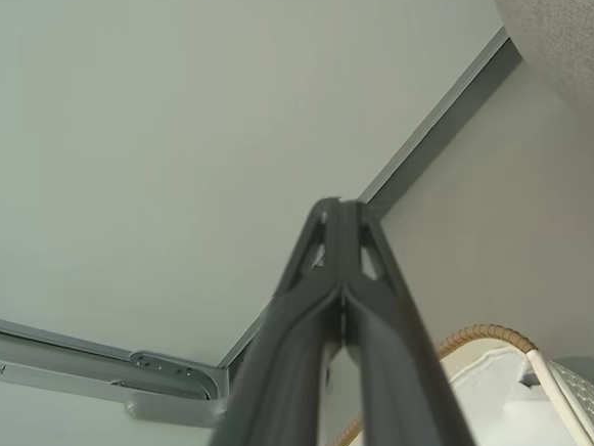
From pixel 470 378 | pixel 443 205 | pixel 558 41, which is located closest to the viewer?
pixel 558 41

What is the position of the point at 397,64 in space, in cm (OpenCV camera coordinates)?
(13.6, -21.3, 65.1)

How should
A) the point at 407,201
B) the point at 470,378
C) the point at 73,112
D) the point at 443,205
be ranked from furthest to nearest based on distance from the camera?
the point at 407,201 > the point at 443,205 > the point at 73,112 > the point at 470,378

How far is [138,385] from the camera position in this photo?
2.915 ft

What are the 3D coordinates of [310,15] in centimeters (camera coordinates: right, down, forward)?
(1.7, -25.5, 59.3)

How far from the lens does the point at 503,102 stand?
2.269 feet

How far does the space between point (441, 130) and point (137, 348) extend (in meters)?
0.647

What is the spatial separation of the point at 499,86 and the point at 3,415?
2.714 feet

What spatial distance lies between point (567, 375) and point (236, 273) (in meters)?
0.545

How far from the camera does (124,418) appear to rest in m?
0.796

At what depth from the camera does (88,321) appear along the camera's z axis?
86.4 centimetres

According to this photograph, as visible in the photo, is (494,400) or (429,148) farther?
(429,148)

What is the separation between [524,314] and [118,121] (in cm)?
54.6

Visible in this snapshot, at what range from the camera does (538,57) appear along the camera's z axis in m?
0.309

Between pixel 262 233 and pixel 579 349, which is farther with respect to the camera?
pixel 262 233

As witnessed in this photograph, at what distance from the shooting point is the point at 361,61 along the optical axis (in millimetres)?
641

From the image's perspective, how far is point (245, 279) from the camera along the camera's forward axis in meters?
0.859

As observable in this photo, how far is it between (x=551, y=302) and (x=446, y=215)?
21.3 centimetres

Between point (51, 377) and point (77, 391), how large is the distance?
0.042m

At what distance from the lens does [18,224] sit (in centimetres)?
72.1

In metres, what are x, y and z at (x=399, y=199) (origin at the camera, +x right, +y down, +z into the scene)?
(0.173, -0.039, 0.831)

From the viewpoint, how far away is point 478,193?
678 mm
